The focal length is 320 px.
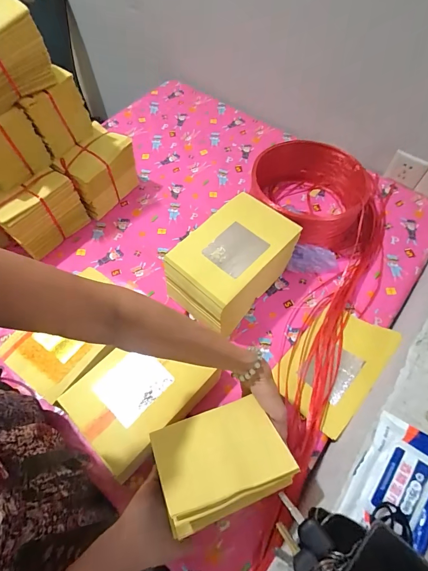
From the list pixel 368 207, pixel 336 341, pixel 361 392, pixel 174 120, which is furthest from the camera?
pixel 174 120

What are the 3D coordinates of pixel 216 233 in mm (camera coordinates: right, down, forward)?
(5, -102, 617)

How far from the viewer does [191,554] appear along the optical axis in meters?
0.477

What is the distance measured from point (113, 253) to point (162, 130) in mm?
459

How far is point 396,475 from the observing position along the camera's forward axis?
15.71 inches

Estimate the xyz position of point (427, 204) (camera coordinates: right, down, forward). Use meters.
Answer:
(0.554, -0.211, 0.818)

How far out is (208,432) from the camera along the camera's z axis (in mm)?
414

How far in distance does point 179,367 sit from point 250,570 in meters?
0.315

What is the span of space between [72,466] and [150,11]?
122.3 cm

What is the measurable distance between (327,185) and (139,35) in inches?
33.84

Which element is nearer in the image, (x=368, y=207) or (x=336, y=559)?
(x=336, y=559)

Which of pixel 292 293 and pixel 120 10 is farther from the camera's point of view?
pixel 120 10

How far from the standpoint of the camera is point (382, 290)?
2.338 feet

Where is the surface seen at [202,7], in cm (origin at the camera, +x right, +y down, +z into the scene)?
(-3.3, -78.1, 88.7)

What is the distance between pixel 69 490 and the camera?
17.32 inches

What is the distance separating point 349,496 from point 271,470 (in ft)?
0.387

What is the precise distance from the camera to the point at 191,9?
0.901 meters

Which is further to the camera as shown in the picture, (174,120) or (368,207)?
(174,120)

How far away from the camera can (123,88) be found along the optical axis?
134.1 centimetres

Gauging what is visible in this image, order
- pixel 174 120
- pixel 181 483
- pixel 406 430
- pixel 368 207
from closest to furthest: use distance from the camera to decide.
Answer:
pixel 181 483 < pixel 406 430 < pixel 368 207 < pixel 174 120

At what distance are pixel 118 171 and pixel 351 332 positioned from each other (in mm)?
654

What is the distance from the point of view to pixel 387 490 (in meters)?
0.395

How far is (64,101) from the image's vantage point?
649mm
